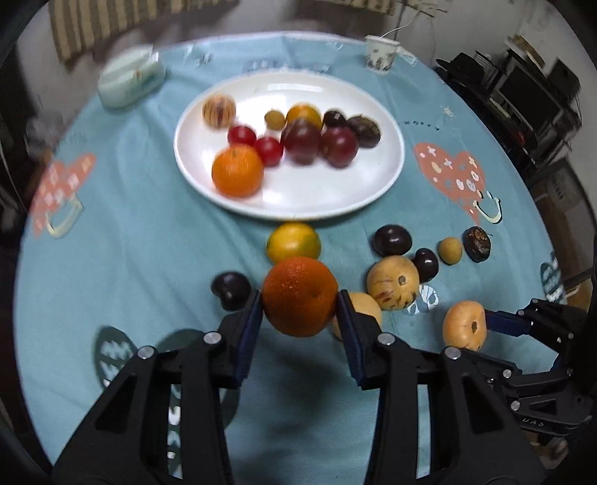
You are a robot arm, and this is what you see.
Question: Can you tell how much farther the camera is from the surface at column 235, row 243 than from the orange at pixel column 299, row 296? No need to be exact.
Answer: 0.08 metres behind.

Question: How far is the orange at pixel column 299, row 296 located from the white plate at pixel column 291, row 201? No need to be exact.
Answer: 0.12 metres

Question: Tell me if the counter at pixel column 130, row 243 is beyond 0.1 metres from the camera. Write 1 for yes and 0 for no.
Answer: 1

Question: Guess how far the white plate at pixel column 291, row 201 is from the lens. No need to be exact.
Answer: Close to 0.21 metres.

Question: Depth to the surface at column 365, row 251, please. No need to be exact.
Answer: Depth: 0.20 metres.

Question: Check: the surface at column 390, row 256 nearer than 0.4 metres to camera? Write 1 for yes and 0 for no.
Answer: 1

Question: How far away does the surface at column 318, row 40 sit from the point where this was shot? No need to be exact.
Answer: Depth: 0.42 metres.

